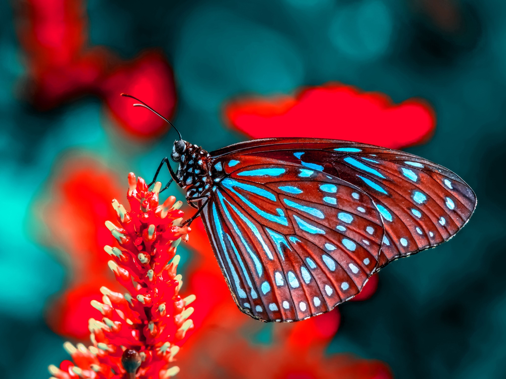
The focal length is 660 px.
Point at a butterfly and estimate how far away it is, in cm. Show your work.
Position in the image: (315, 215)
Endpoints: (186, 223), (471, 213)
Apparent size = √((471 − 186)² + (223 − 213)²) = 285 px
Actual size ≈ 4.6 cm
Distance from the camera = focal length × actual size / apparent size = 660 × 4.6 / 285 = 10.7 cm
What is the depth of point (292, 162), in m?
0.11
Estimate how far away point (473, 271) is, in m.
0.14
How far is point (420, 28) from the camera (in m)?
0.15
